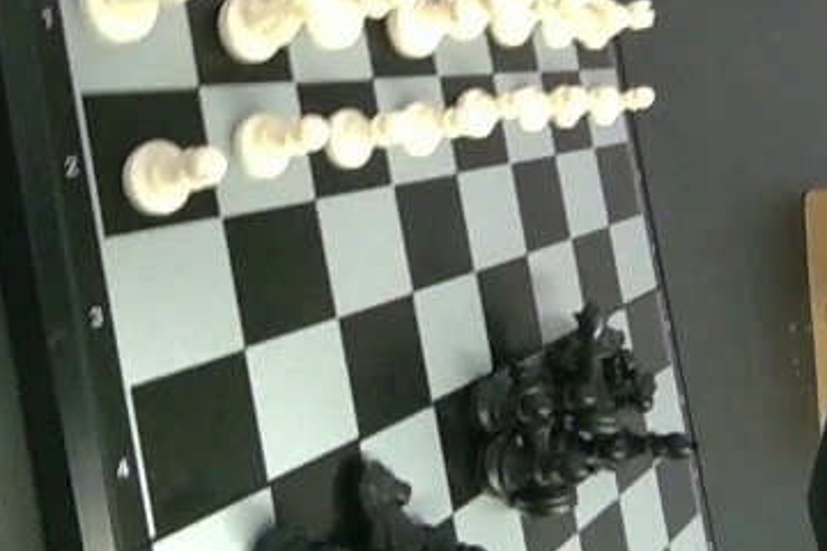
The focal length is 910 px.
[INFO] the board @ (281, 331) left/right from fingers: left: 1.2 inches
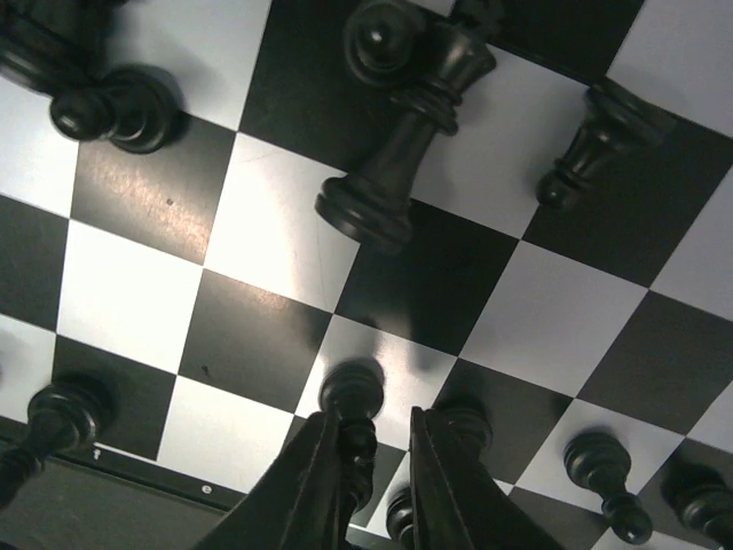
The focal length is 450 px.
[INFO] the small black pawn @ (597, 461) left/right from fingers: right: 2.2 inches
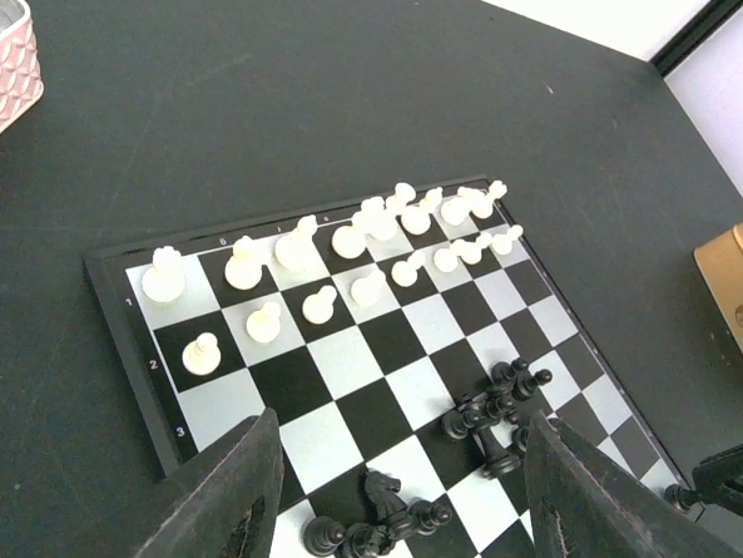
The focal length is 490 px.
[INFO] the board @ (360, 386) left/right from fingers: left: 0.9 inches
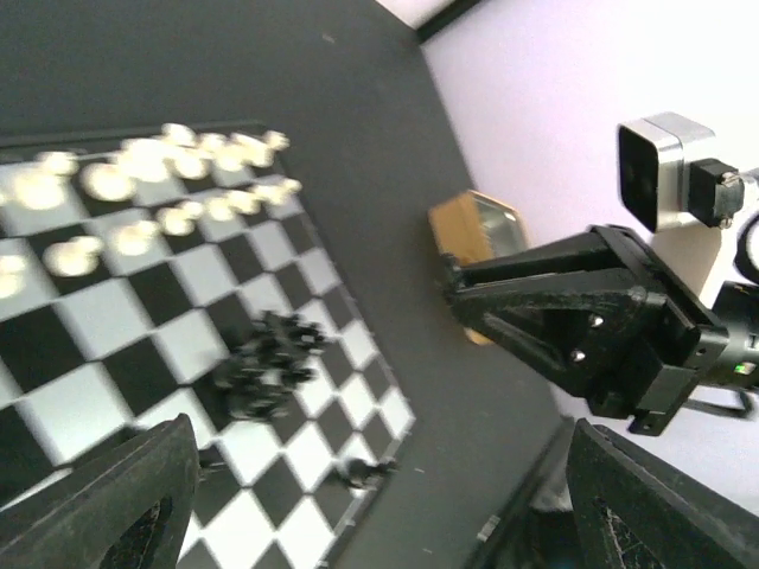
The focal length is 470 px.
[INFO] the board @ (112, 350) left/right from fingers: left: 5.0 inches
